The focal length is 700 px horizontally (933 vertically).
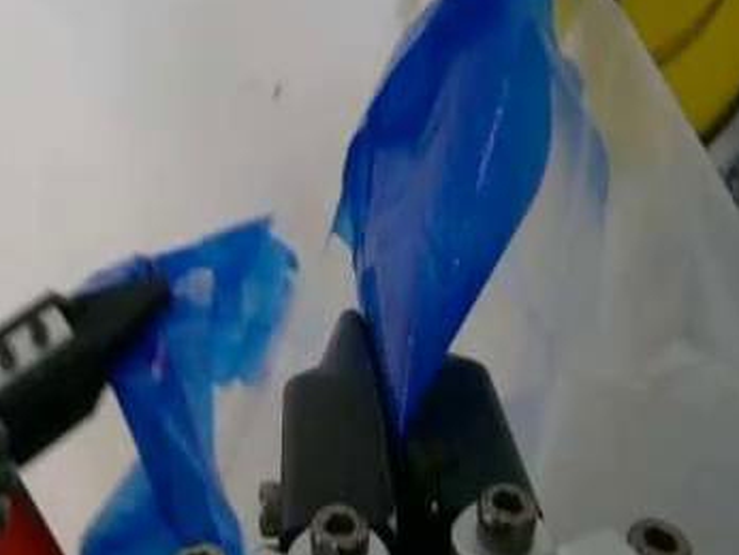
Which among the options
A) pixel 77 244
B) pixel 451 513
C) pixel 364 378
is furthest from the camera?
pixel 77 244

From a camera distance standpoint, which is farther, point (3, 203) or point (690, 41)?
point (3, 203)

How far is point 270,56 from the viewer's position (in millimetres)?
493

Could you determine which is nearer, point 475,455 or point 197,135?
point 475,455

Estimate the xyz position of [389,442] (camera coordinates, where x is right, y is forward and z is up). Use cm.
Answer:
(0.3, 11.0, -2.0)

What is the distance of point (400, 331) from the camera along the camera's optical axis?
118 millimetres

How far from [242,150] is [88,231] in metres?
0.190

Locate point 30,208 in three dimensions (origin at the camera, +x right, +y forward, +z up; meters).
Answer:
(-0.325, 0.637, 0.050)

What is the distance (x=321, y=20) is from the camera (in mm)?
470

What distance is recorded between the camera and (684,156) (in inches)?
14.22

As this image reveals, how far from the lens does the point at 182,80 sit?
52.7cm

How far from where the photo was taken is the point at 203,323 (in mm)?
216

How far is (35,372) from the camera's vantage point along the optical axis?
0.183 m

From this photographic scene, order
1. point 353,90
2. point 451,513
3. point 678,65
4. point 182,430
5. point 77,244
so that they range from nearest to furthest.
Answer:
point 451,513
point 182,430
point 678,65
point 353,90
point 77,244

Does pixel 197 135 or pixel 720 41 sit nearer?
pixel 720 41

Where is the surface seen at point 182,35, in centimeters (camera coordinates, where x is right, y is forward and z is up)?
(-14.0, 51.4, 13.5)

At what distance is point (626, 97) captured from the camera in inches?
13.86

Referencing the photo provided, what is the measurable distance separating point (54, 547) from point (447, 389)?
0.865 metres

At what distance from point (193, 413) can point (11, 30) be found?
490 millimetres

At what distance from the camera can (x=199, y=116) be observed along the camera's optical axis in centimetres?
53.2

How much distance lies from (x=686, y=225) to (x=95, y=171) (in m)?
0.461

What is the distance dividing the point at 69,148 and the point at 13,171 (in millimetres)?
81

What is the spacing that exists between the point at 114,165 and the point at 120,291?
0.404 metres
